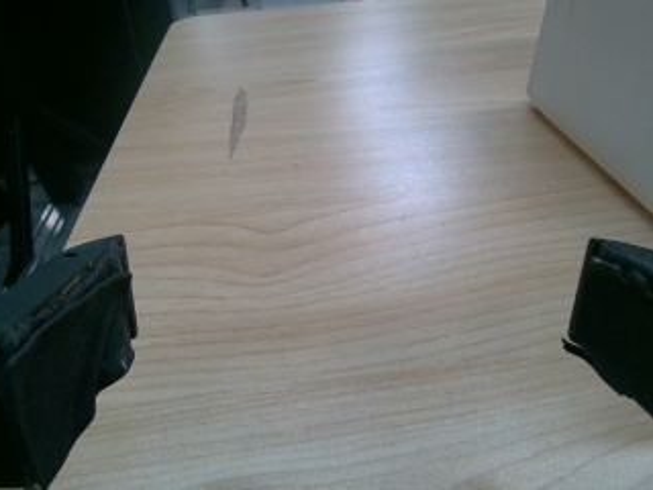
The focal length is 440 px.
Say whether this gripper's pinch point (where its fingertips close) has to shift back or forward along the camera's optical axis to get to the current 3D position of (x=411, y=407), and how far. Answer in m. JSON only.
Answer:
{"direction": "forward", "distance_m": 0.018}

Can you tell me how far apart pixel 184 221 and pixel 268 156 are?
0.065 metres

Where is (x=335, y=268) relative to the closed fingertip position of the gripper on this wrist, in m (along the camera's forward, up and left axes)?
(0.062, -0.002, 0.001)

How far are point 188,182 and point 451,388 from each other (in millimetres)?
159

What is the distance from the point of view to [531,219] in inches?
7.66

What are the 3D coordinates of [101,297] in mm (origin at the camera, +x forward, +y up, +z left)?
(76, -9, 40)

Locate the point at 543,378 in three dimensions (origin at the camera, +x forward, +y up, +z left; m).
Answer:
(0.138, -0.041, -0.066)

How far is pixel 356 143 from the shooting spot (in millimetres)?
248

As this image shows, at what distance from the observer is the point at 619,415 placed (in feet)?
0.423

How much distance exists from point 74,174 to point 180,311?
1.354m

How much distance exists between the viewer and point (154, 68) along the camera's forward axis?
1.144ft

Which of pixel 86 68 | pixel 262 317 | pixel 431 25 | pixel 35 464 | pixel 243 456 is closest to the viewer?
pixel 35 464

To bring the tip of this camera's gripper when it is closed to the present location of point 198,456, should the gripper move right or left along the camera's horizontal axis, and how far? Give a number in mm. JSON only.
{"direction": "left", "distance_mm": 40}

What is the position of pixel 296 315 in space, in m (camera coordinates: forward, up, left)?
(0.159, -0.025, 0.011)

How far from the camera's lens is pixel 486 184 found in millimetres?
215

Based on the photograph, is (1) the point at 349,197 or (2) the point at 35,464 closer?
(2) the point at 35,464

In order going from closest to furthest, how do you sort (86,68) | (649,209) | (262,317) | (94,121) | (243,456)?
1. (243,456)
2. (262,317)
3. (649,209)
4. (86,68)
5. (94,121)

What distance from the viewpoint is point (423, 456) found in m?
0.121

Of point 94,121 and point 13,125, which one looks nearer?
point 13,125

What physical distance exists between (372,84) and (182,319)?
0.720 feet

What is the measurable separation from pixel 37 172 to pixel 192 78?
1.143m

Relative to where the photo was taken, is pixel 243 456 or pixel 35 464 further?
pixel 243 456

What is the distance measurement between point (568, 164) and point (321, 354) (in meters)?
0.165

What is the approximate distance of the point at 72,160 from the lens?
1273 mm

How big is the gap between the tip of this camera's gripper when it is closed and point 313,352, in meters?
0.044

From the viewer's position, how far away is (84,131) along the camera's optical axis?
123.0 cm

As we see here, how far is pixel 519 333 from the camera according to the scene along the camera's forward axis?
5.92 inches
